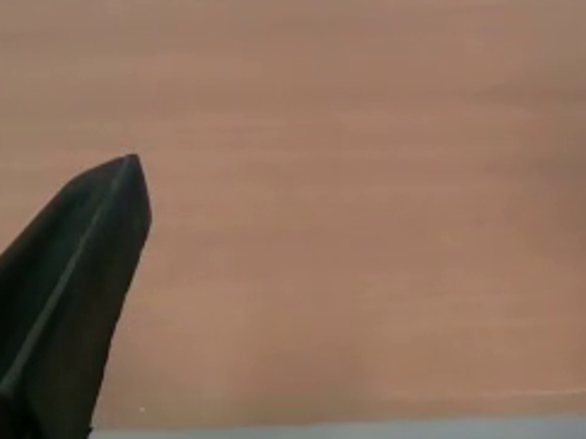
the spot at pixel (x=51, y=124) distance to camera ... 21.9 inches.
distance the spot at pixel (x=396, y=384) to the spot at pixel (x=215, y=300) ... 4.2 inches.
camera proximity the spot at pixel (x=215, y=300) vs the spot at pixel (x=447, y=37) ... The spot at pixel (x=215, y=300).
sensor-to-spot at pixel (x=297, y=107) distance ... 21.6 inches.
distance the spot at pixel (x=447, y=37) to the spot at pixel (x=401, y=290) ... 11.4 inches.
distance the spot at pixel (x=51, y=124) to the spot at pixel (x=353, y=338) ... 11.3 inches.
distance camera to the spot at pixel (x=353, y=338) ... 15.0 inches.
